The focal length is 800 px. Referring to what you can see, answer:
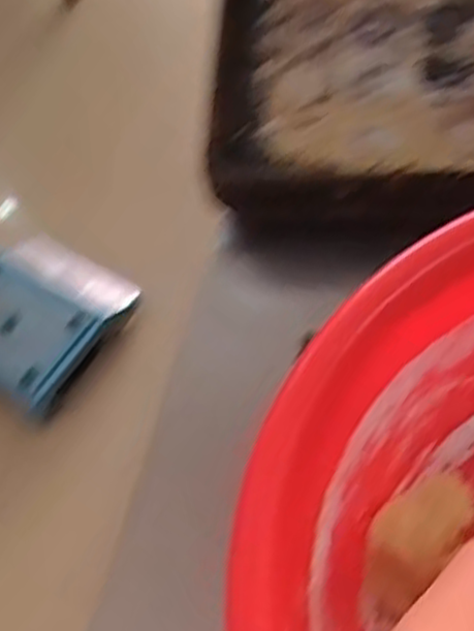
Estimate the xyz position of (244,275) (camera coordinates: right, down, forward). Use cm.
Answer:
(0.9, -4.2, 90.2)

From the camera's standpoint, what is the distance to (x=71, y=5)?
265.9cm

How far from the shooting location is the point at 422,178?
31.84 inches

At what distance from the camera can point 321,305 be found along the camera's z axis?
87.8 cm

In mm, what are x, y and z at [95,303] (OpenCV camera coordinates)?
(-301, -19, 1749)

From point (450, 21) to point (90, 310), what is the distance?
3.388 ft

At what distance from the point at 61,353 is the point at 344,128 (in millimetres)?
954

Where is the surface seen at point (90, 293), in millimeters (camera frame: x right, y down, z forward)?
(-313, -39, 1761)

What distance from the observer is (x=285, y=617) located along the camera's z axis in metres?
0.500

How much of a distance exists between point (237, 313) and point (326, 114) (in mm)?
235

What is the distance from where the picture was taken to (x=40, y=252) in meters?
1.807

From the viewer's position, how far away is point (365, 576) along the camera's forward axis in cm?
62.4

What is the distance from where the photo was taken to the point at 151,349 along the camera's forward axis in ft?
5.972

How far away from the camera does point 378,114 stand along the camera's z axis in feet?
2.887

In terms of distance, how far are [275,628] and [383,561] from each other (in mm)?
162

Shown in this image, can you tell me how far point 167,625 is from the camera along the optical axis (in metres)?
0.754
